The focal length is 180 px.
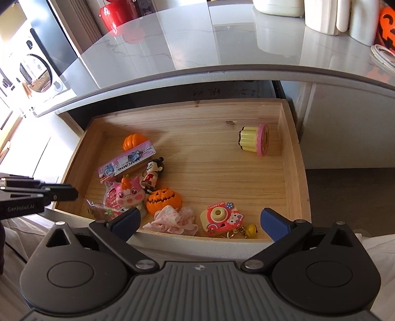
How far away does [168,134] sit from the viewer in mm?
367

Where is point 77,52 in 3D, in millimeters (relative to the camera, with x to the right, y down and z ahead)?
(-972, -907, 1019)

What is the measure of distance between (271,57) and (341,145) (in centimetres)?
19.9

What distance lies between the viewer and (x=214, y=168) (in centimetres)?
31.2

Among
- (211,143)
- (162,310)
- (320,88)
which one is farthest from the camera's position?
(211,143)

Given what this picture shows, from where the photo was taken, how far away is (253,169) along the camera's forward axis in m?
0.295

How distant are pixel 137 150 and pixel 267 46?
0.279 meters

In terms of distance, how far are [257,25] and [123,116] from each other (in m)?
0.317

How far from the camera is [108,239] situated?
0.226 ft

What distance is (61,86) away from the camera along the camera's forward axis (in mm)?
319

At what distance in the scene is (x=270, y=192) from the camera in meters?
0.268

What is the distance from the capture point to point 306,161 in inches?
11.75

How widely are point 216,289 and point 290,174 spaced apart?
23.6 centimetres

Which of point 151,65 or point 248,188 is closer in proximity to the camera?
point 151,65

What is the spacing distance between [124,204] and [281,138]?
0.276m

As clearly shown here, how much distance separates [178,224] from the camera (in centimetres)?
24.0

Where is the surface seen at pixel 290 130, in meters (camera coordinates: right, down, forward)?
(0.135, -0.054, 0.250)

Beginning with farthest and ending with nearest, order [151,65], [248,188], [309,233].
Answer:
[248,188] → [151,65] → [309,233]

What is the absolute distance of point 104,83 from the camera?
23.8 centimetres

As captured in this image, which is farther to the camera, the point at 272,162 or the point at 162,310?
the point at 272,162

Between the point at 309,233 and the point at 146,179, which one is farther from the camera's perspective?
the point at 146,179

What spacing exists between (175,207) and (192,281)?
0.758 feet

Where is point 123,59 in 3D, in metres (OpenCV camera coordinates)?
(-0.140, -0.199, 0.278)
